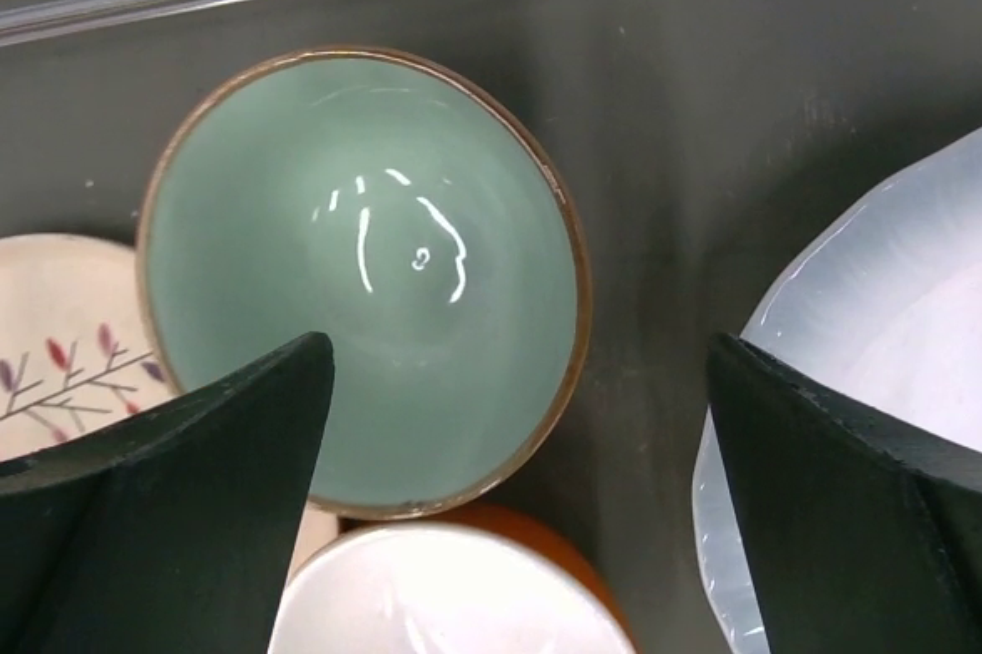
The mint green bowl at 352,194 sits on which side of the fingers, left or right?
left
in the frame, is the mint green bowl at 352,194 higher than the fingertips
yes
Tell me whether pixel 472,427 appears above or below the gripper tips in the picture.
below
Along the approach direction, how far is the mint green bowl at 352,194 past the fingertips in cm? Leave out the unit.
6.0
